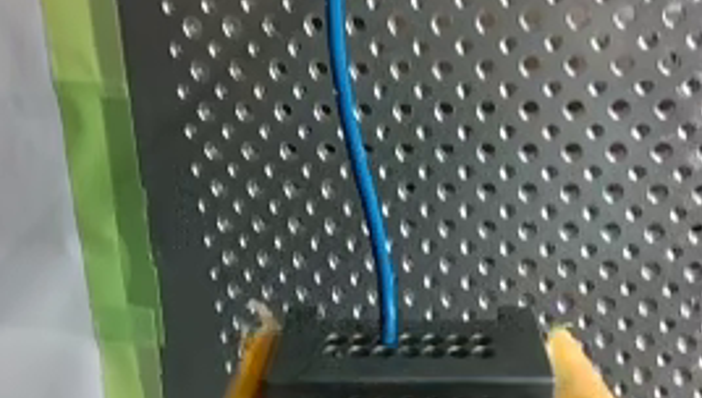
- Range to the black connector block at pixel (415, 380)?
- About 10.5 cm from the camera.
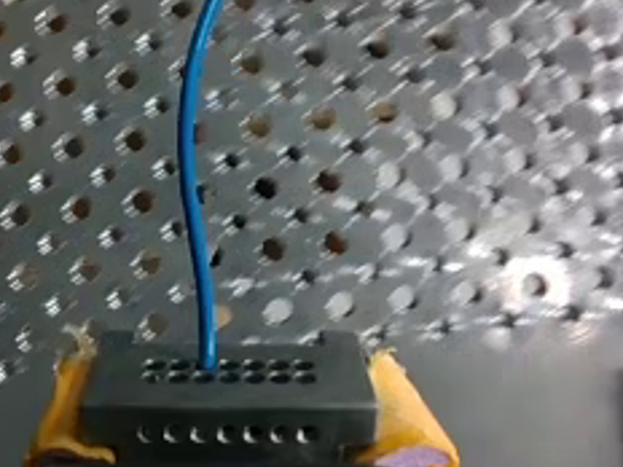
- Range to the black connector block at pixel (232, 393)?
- About 10.9 cm from the camera.
